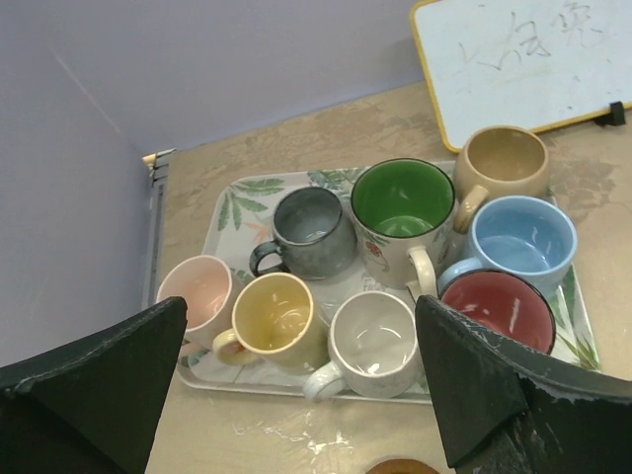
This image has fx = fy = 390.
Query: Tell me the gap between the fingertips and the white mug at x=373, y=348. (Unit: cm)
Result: Roughly 28.9 cm.
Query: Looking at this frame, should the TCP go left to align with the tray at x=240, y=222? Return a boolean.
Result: True
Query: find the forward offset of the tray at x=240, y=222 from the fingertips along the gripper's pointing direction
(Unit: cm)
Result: Roughly 31.4 cm.
